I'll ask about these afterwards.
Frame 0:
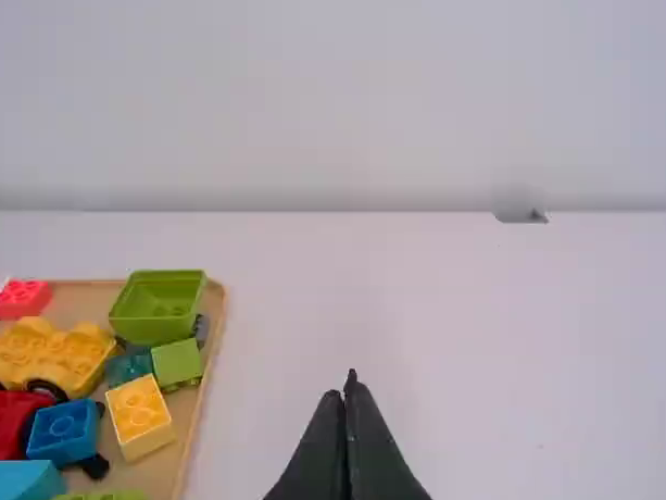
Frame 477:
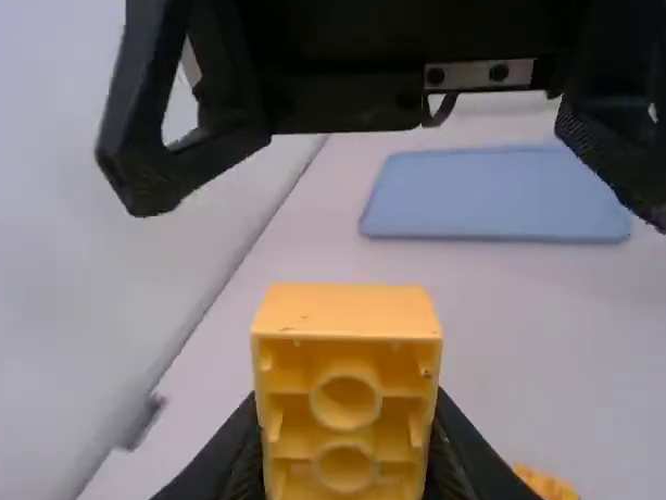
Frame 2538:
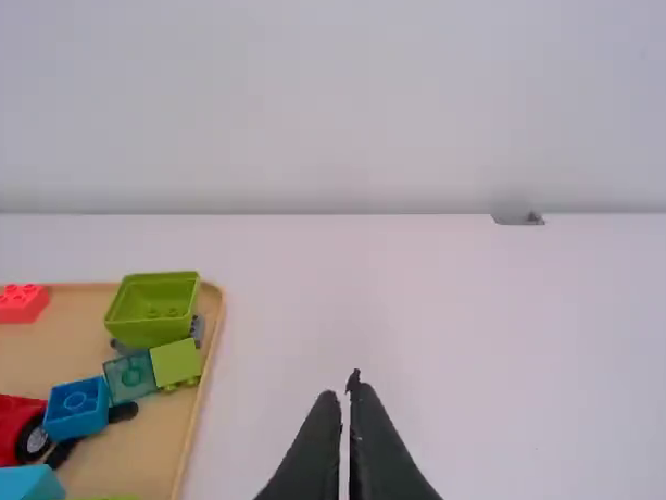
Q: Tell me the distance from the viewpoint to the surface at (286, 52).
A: Approx. 0.491 m
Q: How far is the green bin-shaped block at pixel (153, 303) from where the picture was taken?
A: Approx. 0.372 m
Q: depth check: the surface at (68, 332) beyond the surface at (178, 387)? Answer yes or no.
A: Yes
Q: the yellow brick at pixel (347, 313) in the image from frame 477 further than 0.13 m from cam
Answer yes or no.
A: No
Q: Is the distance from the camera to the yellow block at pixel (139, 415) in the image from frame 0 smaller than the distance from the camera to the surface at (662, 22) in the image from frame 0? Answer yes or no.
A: Yes
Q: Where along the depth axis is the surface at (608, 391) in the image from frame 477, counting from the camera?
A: Approx. 0.393 m
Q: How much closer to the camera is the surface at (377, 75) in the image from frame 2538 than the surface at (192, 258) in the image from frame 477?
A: 0.108 m
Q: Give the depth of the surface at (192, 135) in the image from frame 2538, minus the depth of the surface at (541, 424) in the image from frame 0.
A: 0.245 m
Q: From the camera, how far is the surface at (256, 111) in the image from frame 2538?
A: Approx. 0.527 m
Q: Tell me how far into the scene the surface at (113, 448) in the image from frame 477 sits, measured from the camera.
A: Approx. 0.491 m
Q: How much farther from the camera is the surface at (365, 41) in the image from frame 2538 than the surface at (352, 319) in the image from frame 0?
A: 0.095 m
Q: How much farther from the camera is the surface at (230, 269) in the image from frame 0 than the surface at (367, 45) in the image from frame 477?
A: 0.331 m
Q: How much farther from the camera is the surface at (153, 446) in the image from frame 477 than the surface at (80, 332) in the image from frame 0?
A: 0.130 m
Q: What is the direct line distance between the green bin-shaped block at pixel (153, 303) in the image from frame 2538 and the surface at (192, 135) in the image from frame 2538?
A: Approx. 0.257 m
